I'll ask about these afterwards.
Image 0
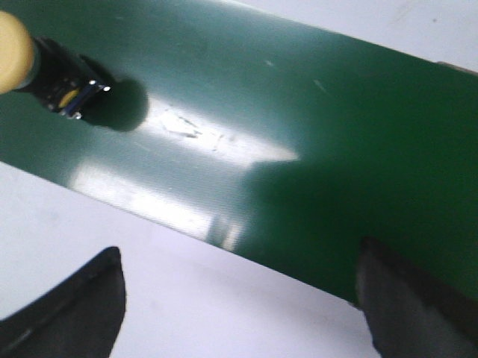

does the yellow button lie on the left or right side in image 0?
Left
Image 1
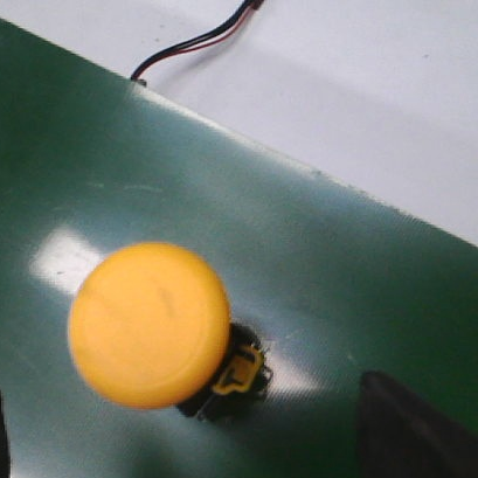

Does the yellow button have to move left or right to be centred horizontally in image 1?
Right
